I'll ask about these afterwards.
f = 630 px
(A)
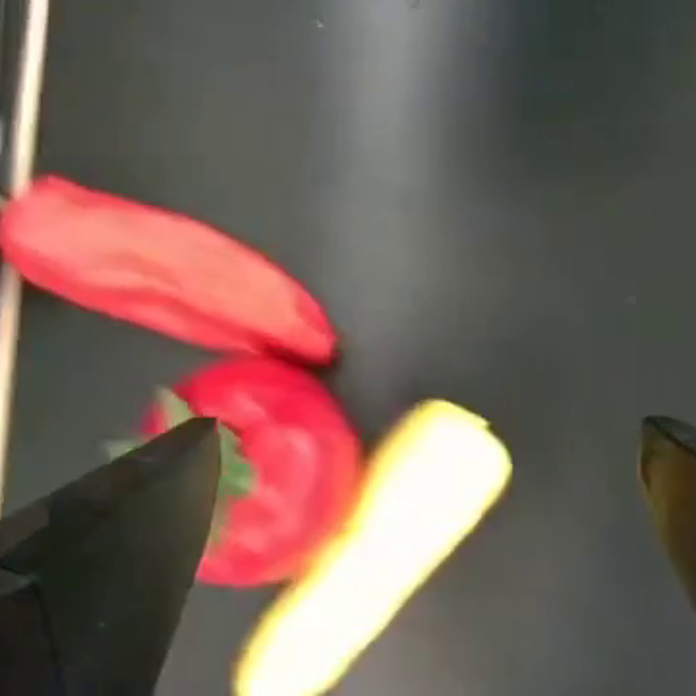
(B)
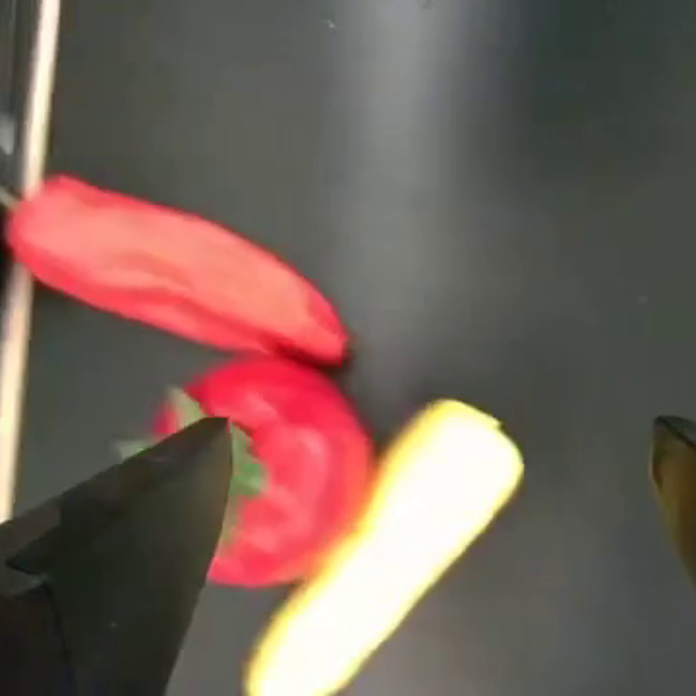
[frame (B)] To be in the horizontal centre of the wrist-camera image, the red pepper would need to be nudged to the right.
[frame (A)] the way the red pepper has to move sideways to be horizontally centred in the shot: right.
